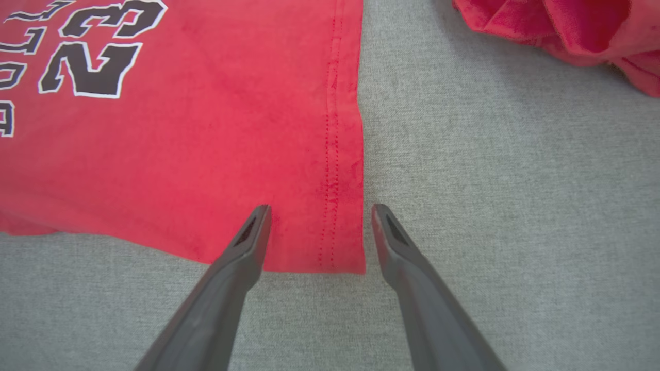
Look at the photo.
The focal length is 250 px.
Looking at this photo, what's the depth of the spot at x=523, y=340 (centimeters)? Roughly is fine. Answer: 11 cm
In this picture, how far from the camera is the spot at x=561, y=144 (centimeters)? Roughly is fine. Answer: 13 cm
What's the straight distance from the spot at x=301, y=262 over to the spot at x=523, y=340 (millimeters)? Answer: 108 mm
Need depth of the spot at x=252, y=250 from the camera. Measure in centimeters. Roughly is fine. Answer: 8 cm
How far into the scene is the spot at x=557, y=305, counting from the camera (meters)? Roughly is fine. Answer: 0.11 m
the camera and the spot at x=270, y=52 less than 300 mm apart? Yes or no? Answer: Yes
